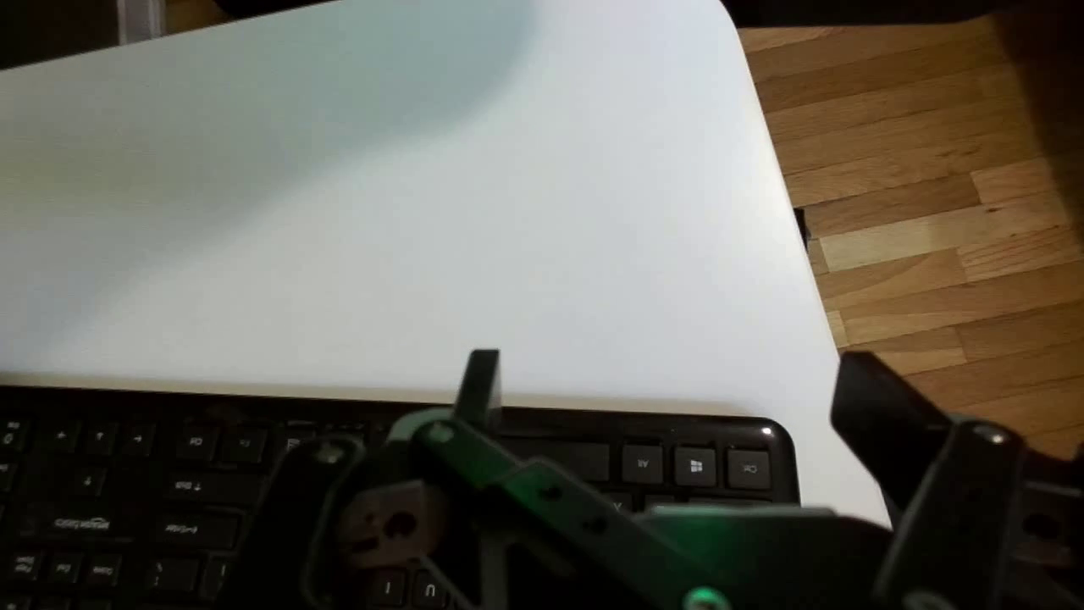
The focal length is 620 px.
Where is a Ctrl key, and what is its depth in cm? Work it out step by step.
Pixel: (748, 469)
Opposite edges: (727, 469), (770, 469)
Span in pixels = 770 - 727 = 43 px
True span ≈ 1.9 cm
Depth = focal length * true span / span in pixels = 620 * 1.9 / 43 = 27.4 cm
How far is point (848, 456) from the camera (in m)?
0.292
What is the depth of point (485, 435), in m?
0.126
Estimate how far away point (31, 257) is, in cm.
34.7
